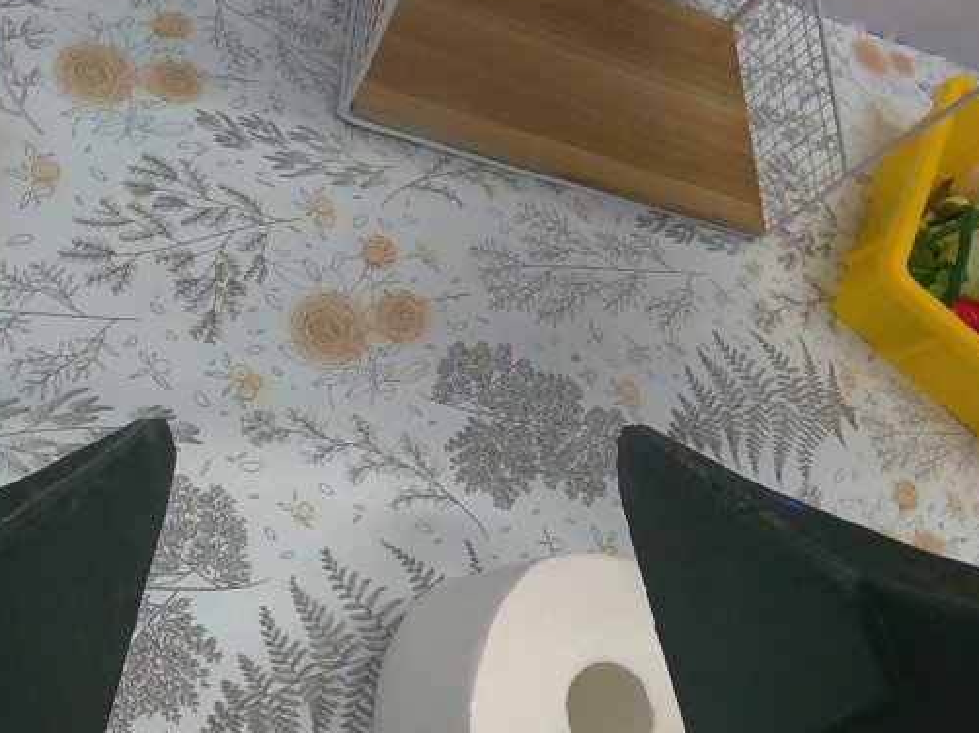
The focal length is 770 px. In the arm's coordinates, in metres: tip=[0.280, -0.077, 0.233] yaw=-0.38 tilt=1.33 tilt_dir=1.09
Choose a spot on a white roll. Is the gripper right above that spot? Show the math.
White roll: pixel (525, 694)
Going straight down, the gripper lands at: (218, 585)
Gap right in the image ≈ 0.089 m
Gap up in the image ≈ -0.043 m
Image right, in the arm's axes = (cos(yaw), sin(yaw)) = (cos(-0.38), sin(-0.38)) = (0.929, -0.371)
Image up, in the arm's axes = (-sin(yaw), cos(yaw)) = (0.371, 0.929)
Move = gap right × image right + gap up × image up = 0.089 × (0.929, -0.371) + (-0.043) × (0.371, 0.929) = (0.067, -0.073) m
Goal = tip + move = (0.280, -0.077) + (0.067, -0.073) = (0.347, -0.150) m
Distance to move = √(0.067² + (-0.073)²) = 0.099 m
Lined up (within 0.02 m)? 0.099 ≥ 0.02, so no
